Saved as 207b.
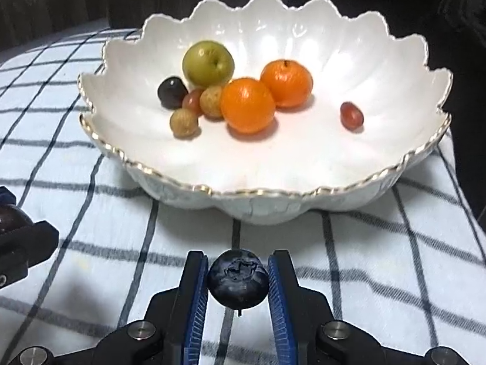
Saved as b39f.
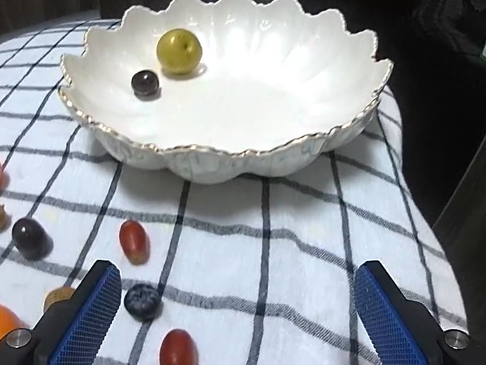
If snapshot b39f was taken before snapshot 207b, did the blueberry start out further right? No.
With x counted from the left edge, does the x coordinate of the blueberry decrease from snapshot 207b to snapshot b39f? Yes.
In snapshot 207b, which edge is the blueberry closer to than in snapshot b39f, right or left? Right.
